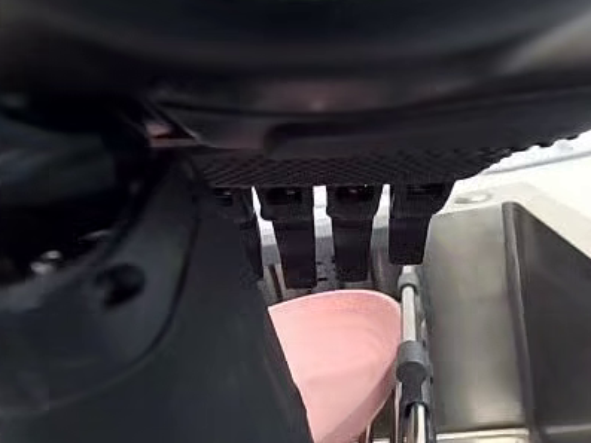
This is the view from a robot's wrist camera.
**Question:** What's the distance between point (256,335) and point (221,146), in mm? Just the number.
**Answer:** 31

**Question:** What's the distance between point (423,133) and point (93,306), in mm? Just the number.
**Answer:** 49

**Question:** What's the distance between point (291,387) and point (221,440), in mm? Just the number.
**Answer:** 22

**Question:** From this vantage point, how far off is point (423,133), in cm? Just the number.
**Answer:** 6.5

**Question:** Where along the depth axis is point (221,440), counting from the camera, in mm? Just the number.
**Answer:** 66

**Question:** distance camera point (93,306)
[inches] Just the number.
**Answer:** 2.1

